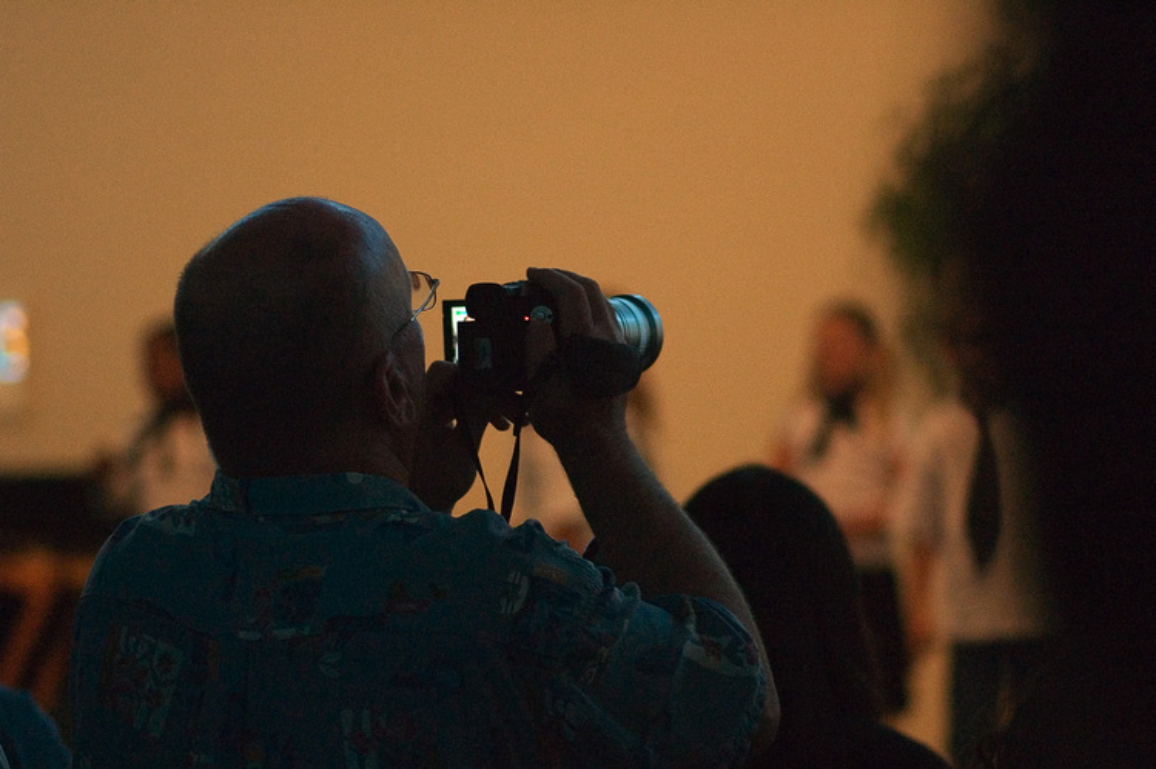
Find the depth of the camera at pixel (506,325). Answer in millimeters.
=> Around 1631 mm.
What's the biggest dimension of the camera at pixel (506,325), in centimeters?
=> That's around 19.3 cm.
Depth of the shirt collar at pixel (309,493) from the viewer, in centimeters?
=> Somewhere near 151.0 cm.
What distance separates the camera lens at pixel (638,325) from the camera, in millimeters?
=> The camera is 1741 mm from the camera lens at pixel (638,325).
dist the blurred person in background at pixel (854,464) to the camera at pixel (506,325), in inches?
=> 116.8 in
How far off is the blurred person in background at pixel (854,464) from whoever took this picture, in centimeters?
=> About 449.3 cm.
